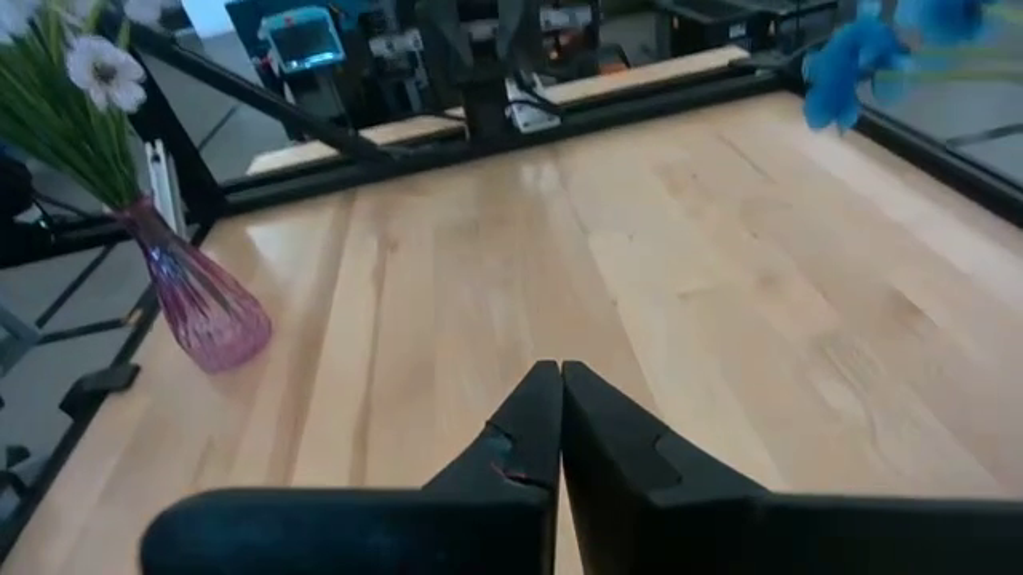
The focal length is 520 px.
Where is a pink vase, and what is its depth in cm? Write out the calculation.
Position in the image: (221, 328)
Endpoints: (161, 309), (210, 261)
Apparent size = √((210 − 161)² + (309 − 261)²) = 69 px
True size ≈ 5.0 cm
Depth = focal length × true size ÷ apparent size = 520 × 5.0 ÷ 69 = 37.7 cm
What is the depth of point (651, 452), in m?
0.07
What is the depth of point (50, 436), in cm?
39.6
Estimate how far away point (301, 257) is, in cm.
52.9
